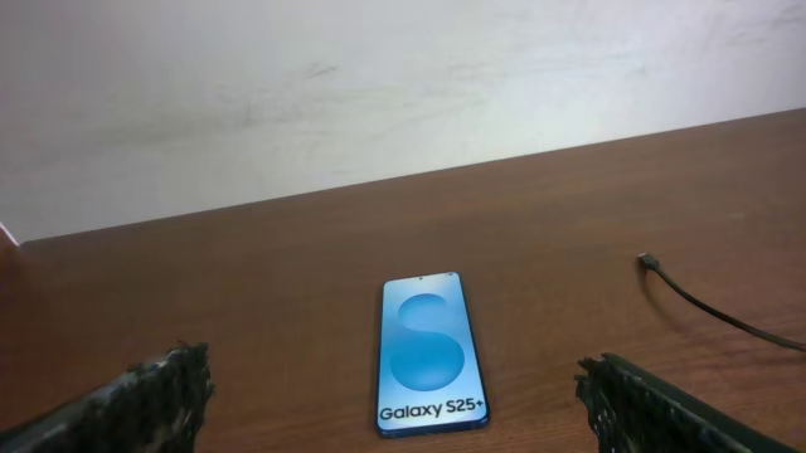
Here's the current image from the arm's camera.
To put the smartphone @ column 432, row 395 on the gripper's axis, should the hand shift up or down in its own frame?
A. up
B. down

B

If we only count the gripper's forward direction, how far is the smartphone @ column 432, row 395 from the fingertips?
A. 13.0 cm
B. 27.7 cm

A

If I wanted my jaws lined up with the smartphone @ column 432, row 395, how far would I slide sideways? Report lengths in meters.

0.020 m to the right

